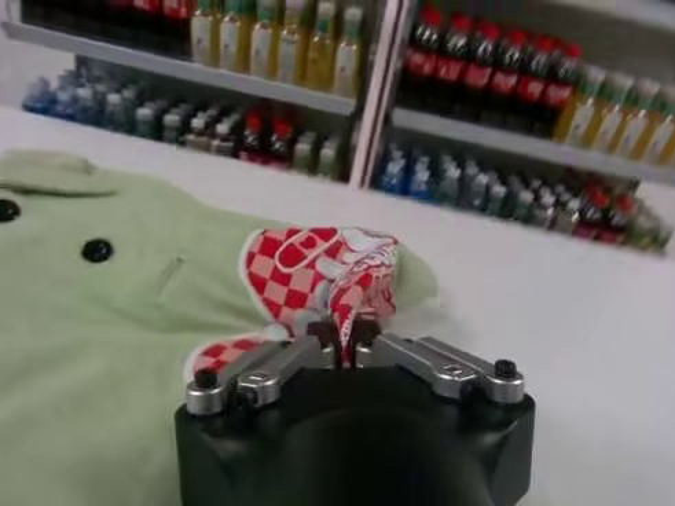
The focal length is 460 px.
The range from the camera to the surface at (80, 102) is 49.3 inches.
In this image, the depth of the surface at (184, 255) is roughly 10.1 inches.
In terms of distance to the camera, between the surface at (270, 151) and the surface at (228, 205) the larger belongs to the surface at (270, 151).
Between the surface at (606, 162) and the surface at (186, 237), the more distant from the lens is the surface at (606, 162).
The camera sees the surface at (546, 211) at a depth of 49.1 inches.
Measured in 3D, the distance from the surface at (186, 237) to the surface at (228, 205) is 2.7 inches.
